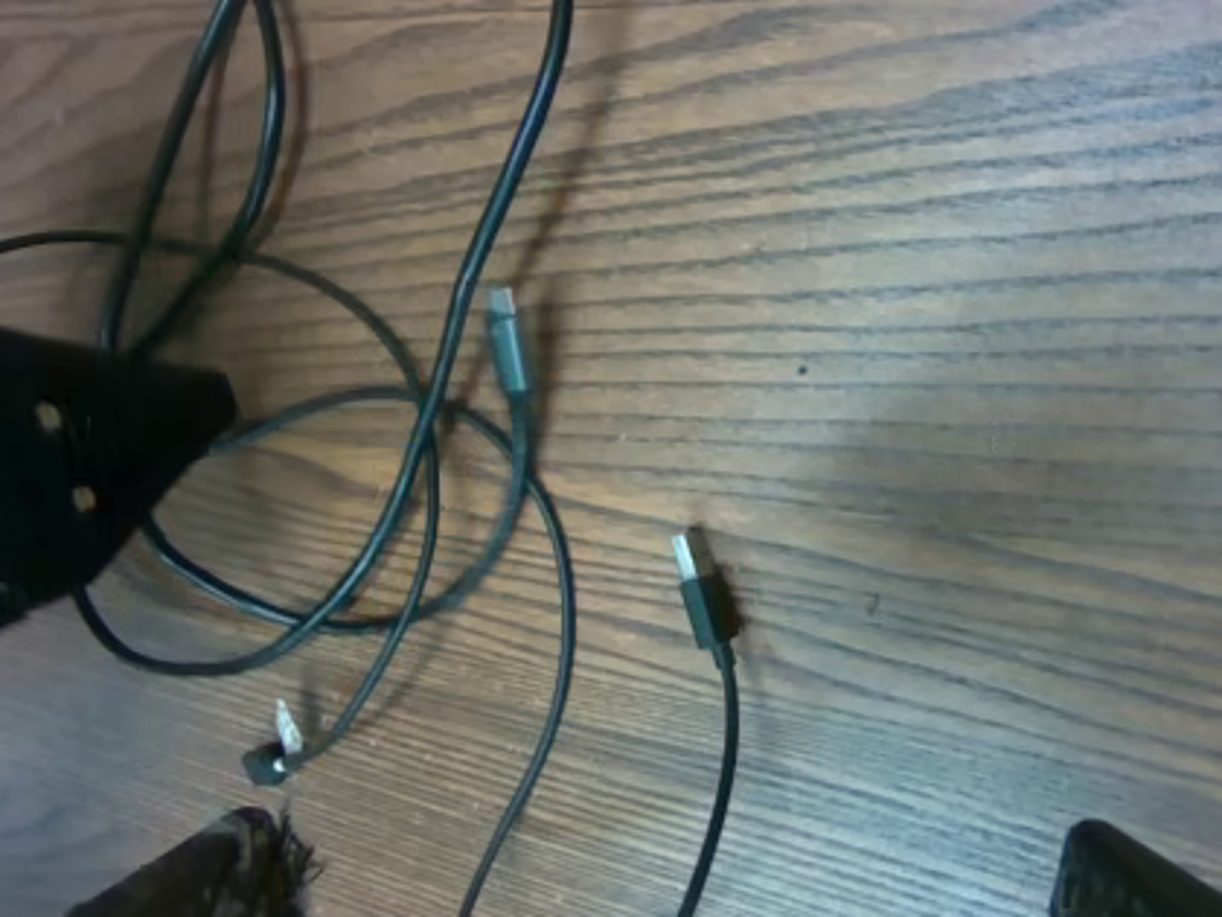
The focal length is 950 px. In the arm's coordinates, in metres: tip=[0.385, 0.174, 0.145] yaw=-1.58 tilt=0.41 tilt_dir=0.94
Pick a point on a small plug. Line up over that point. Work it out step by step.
Small plug: pixel (702, 580)
Going straight down, the gripper lands at: (899, 549)
Error right in the picture ≈ -0.050 m
Error up in the picture ≈ -0.011 m
Picture right, in the arm's axes = (cos(yaw), sin(yaw)) = (cos(-1.58), sin(-1.58)) = (-0.009, -1.000)
Picture up, in the arm's axes = (-sin(yaw), cos(yaw)) = (1.000, -0.009)
Move = error right × picture right + error up × picture up = -0.050 × (-0.009, -1.000) + (-0.011) × (1.000, -0.009) = (-0.011, 0.050) m
New position = tip + move = (0.385, 0.174) + (-0.011, 0.050) = (0.374, 0.224) m
Length of the move = √((-0.011)² + 0.050²) = 0.051 m
Lined up before moving (within 0.02 m)? 0.051 ≥ 0.02, so no
